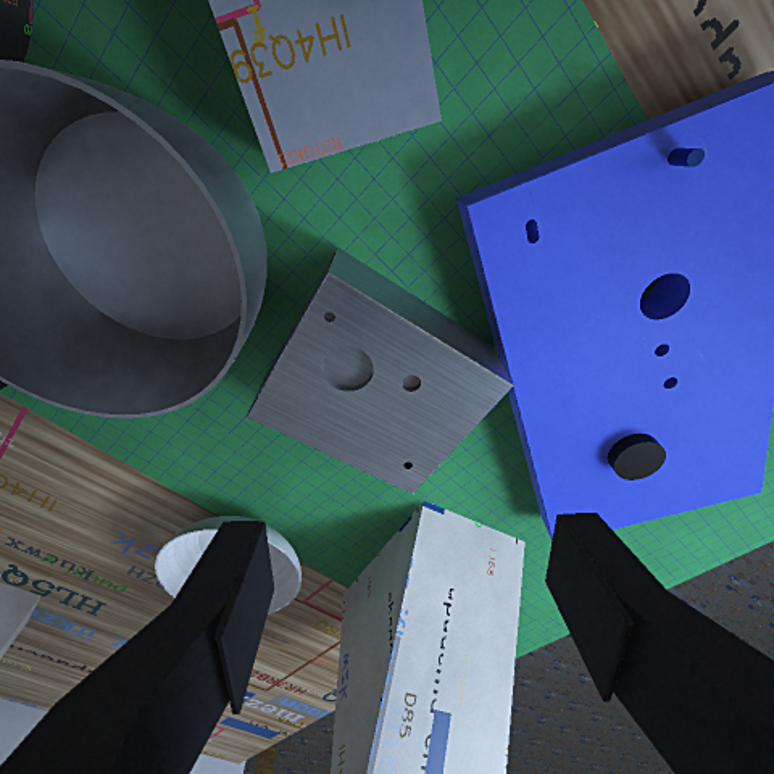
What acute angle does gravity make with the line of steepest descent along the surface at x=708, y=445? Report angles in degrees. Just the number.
90
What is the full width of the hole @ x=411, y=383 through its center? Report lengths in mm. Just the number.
8
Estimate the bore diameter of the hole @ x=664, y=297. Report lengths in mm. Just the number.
20
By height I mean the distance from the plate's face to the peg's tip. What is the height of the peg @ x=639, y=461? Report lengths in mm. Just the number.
7
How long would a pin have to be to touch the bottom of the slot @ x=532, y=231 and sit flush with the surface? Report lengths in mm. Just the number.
5
